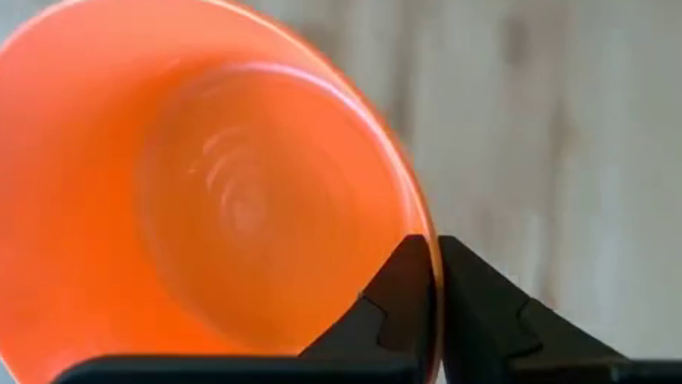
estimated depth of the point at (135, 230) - 15.2 centimeters.
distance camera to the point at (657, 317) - 27.1 centimeters.
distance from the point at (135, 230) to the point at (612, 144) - 26.5 centimeters.
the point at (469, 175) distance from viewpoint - 29.6 centimeters.
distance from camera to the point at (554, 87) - 28.5 centimeters.
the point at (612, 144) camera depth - 27.7 centimeters.
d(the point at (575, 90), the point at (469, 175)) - 8.5 centimeters.
